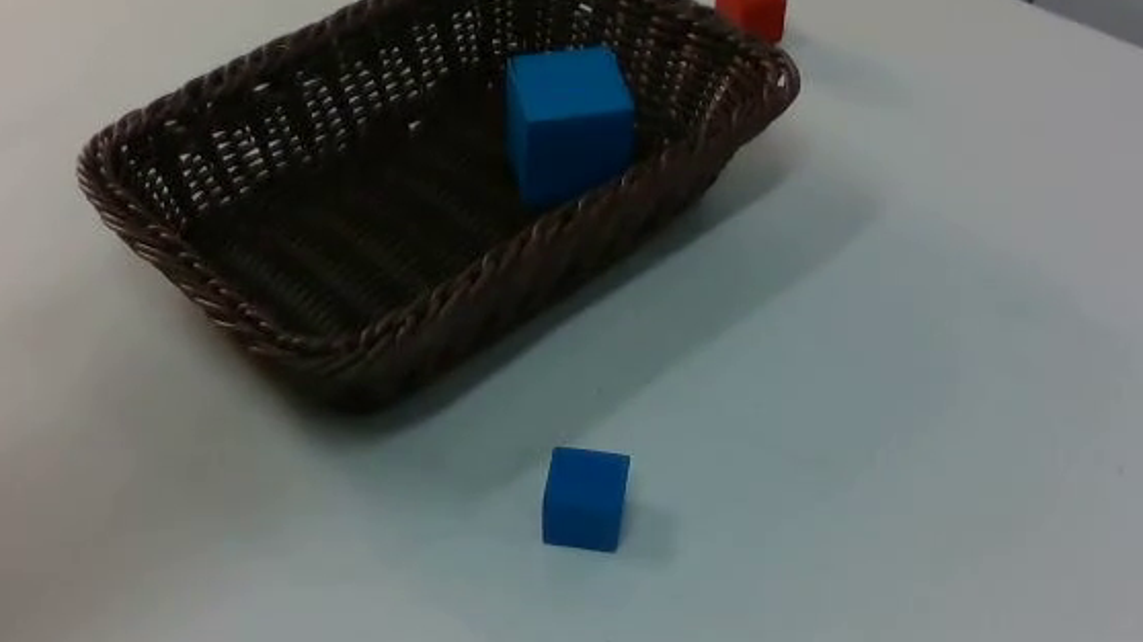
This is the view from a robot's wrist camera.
> To fill a windowsill from end to end, which would you need a greater number of, the small blue block located at 589,478 or the basket located at 319,189?
the small blue block
> Held at the same distance in front of a wrist camera, which would block less of the view, the small blue block located at 589,478 or the basket located at 319,189?
the small blue block
